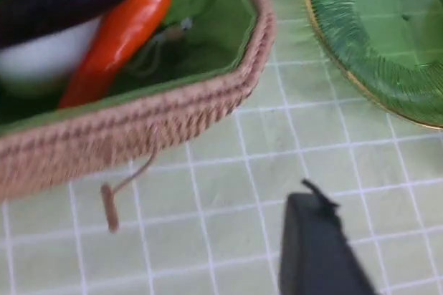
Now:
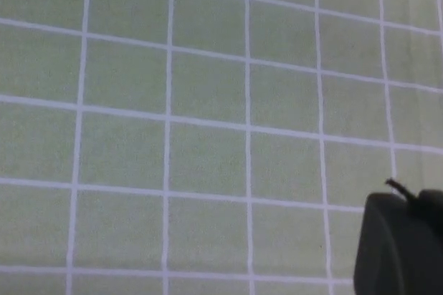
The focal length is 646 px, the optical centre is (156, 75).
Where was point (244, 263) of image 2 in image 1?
out of view
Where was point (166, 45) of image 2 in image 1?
out of view
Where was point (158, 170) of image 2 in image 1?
out of view
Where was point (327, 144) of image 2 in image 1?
out of view
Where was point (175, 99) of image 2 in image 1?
out of view
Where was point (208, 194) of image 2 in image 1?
out of view
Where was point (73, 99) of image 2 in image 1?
out of view
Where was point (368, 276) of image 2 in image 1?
on the gripper
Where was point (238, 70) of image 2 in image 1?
out of view
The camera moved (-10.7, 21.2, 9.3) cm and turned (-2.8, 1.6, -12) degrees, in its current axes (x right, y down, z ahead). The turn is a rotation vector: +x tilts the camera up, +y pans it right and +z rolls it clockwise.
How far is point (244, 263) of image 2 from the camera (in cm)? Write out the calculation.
Same point in image 1: out of view, so can't triangulate
Estimated depth ≈ 35.0 cm
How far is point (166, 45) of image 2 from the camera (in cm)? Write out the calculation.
Same point in image 1: out of view, so can't triangulate
Estimated depth ≈ 36.5 cm
